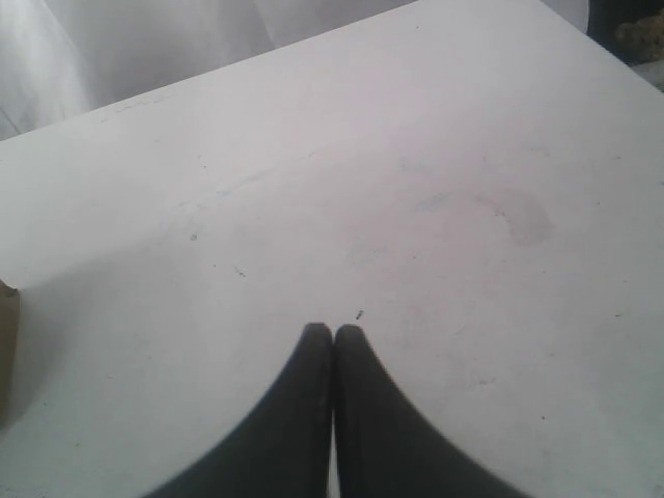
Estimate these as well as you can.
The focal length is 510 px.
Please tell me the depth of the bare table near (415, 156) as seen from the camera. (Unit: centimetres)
Roughly 42.3 centimeters.
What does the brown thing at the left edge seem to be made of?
It looks like it could be cardboard or wood, though only a sliver of it is visible.
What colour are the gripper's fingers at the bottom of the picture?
The gripper's fingers are dark, close to black.
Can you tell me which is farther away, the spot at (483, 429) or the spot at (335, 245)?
The more distant is the spot at (335, 245).
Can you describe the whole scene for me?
A gripper points out over a pale, mostly empty flat surface with a few small dark marks and a faint pinkish stain. A sliver of something brown shows at the left edge, and there is a dark area in the top right corner. Behind the far edge at the top left is a greyish-white backdrop.
